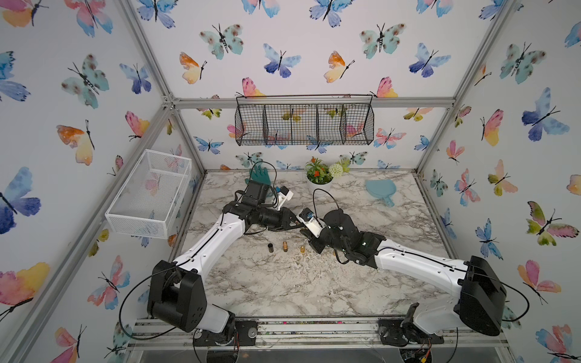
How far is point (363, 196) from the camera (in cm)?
113.3
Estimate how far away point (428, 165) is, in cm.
120.8
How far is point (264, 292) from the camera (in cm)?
84.1
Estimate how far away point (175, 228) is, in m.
1.048
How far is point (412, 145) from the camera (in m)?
1.157
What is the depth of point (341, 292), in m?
0.842
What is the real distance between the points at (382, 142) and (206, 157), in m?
0.909
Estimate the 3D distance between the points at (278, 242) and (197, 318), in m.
0.528
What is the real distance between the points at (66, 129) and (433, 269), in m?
0.923
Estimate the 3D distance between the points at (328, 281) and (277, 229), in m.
0.323
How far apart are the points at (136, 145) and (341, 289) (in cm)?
87.8
